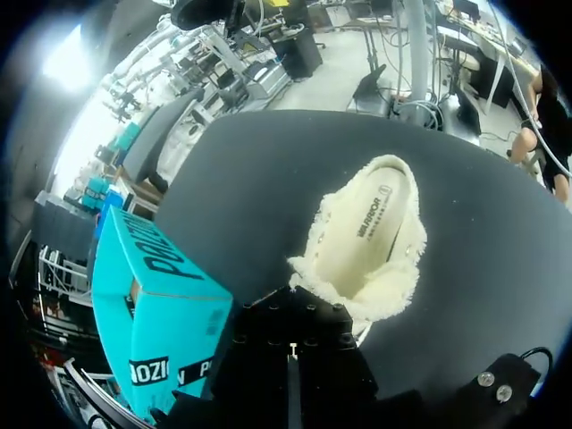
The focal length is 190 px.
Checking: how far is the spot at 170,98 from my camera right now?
The depth of the spot at 170,98 is 262.7 cm.

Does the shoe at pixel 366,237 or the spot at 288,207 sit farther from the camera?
Between the shoe at pixel 366,237 and the spot at 288,207, the greater distance from the camera belongs to the spot at 288,207.

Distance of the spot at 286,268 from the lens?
From the viewpoint of this photo, the spot at 286,268 is 25.2 cm away.

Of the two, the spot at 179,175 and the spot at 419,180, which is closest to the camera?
Measured from the camera, the closer of the spot at 179,175 and the spot at 419,180 is the spot at 419,180.

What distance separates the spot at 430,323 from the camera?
From the lens, the spot at 430,323 is about 15.5 cm away.

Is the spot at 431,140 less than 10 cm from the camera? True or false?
False.

